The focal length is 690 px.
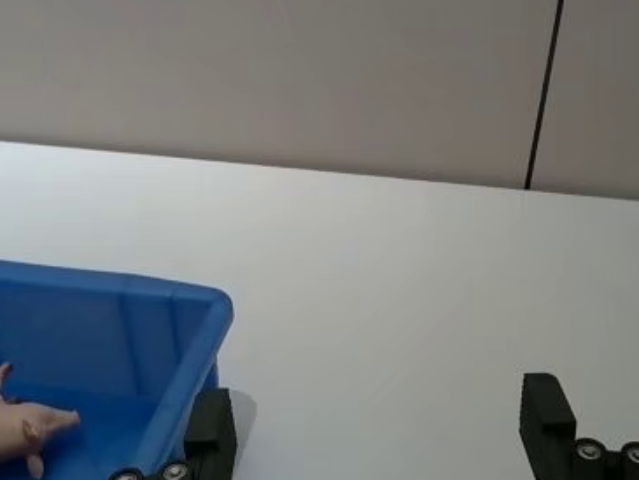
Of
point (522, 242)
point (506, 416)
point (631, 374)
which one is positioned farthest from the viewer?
point (522, 242)

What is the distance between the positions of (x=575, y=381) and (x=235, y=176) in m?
0.31

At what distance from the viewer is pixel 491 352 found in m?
0.39

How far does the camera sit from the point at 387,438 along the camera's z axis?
338 mm

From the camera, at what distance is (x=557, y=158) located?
526 millimetres

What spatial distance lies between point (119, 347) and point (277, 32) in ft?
0.92

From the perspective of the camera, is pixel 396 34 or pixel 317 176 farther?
pixel 317 176

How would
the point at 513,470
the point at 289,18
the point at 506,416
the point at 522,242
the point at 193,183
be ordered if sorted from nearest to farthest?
the point at 513,470 → the point at 506,416 → the point at 522,242 → the point at 289,18 → the point at 193,183

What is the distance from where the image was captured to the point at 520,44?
0.48 meters

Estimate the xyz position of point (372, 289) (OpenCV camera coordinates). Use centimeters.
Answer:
(3.4, 3.1, 43.6)

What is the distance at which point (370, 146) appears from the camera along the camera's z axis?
0.56 metres

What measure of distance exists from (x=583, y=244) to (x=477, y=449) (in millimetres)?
205

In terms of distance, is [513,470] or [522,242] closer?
[513,470]

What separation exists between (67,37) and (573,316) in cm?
43.2

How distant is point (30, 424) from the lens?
12.22 inches

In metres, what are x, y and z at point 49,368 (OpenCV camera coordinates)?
(-0.135, 0.065, 0.355)

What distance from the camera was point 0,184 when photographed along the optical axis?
0.54 m

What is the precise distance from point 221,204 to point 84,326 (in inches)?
7.94

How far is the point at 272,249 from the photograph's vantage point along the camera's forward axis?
0.47 meters

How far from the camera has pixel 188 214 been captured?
1.671 ft

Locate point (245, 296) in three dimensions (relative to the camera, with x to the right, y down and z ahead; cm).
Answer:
(-4.5, 3.5, 43.0)

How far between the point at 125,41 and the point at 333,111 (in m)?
0.17

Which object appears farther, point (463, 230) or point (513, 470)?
point (463, 230)
